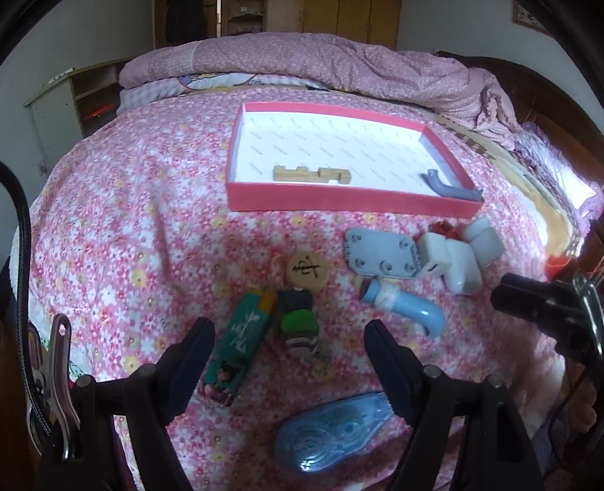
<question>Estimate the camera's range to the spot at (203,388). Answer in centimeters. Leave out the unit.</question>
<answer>12.0</answer>
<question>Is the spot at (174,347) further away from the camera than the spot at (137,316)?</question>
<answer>No.</answer>
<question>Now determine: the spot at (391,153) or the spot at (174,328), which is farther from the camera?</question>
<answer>spot at (391,153)</answer>
